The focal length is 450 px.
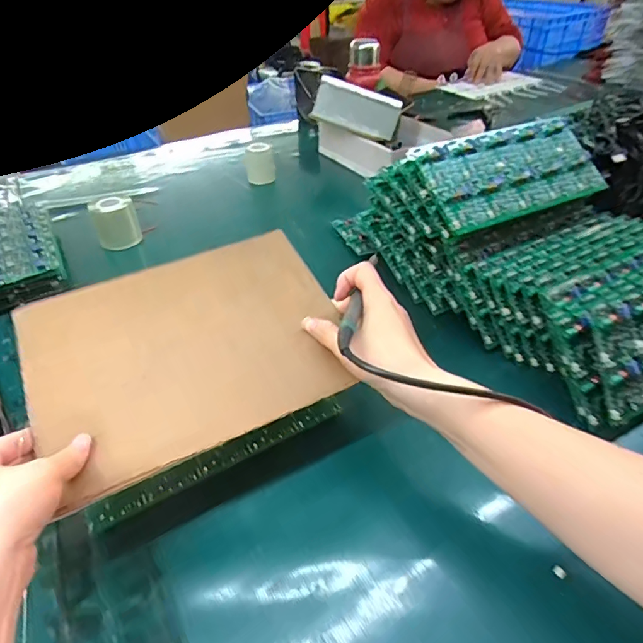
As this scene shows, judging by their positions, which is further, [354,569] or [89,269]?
[89,269]

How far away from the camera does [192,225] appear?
2.436 feet

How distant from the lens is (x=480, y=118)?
3.285 ft

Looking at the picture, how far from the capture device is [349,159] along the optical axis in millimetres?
833

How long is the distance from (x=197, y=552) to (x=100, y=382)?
0.481 ft

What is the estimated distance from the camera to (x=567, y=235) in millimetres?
508

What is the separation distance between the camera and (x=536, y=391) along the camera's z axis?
46.4cm

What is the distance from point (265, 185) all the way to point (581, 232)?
54.1 cm

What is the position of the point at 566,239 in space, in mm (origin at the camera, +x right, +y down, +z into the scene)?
(273, -91, 500)

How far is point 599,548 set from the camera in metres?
0.260

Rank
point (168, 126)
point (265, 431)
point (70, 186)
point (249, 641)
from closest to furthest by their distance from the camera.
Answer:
1. point (249, 641)
2. point (265, 431)
3. point (70, 186)
4. point (168, 126)

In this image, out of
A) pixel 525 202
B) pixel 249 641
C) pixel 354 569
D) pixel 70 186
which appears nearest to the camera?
pixel 249 641

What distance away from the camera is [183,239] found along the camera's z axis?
717 mm

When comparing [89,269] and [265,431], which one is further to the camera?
[89,269]

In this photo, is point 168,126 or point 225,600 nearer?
point 225,600

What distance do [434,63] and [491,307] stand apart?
39.39 inches

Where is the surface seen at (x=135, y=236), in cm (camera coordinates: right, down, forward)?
(-27.9, -12.8, 67.3)

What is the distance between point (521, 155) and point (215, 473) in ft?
1.483

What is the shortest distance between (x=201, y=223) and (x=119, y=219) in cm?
14.0

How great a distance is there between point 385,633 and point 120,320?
0.988ft

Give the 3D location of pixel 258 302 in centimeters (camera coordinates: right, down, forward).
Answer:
(-5.6, -1.7, 40.4)

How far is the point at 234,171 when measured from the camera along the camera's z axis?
86.2cm

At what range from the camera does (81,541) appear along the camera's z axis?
339 millimetres
